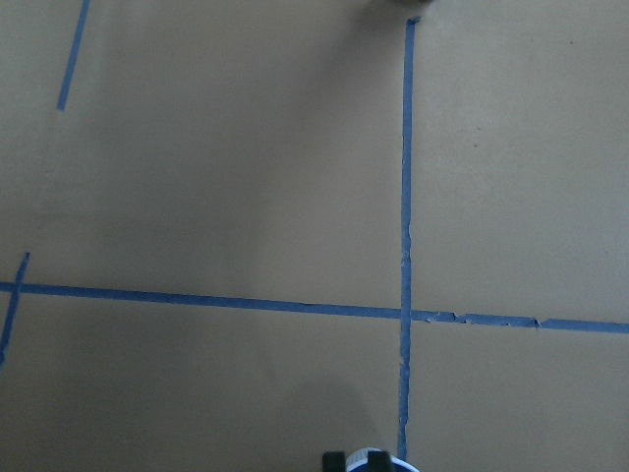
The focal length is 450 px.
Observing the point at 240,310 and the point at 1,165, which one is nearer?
the point at 240,310

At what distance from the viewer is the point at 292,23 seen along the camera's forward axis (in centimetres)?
54.1

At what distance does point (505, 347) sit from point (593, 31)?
380 mm

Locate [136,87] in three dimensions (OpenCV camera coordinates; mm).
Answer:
(-208, -171, 526)

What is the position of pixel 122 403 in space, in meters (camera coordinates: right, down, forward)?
(-0.186, 0.163, 0.437)

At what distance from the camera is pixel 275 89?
0.519m

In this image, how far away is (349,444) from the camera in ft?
1.378

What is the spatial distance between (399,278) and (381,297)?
26 mm

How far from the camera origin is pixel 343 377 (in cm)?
43.6

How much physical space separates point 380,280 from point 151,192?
262 mm

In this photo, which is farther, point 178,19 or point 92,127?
point 178,19

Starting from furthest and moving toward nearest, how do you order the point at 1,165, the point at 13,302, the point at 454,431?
the point at 1,165
the point at 13,302
the point at 454,431

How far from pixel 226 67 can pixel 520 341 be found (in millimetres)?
433

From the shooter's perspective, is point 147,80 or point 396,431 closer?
point 396,431

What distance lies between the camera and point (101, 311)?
46.1cm

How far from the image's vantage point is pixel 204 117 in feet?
1.684

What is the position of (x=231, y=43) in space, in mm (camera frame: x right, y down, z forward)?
(-100, -225, 537)

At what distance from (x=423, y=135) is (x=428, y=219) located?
97mm

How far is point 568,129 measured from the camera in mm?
494

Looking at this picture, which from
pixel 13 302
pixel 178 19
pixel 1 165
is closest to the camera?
pixel 13 302

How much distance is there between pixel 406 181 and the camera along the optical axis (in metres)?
0.485

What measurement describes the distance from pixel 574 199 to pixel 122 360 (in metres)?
0.488

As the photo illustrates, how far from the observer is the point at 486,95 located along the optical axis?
1.665ft
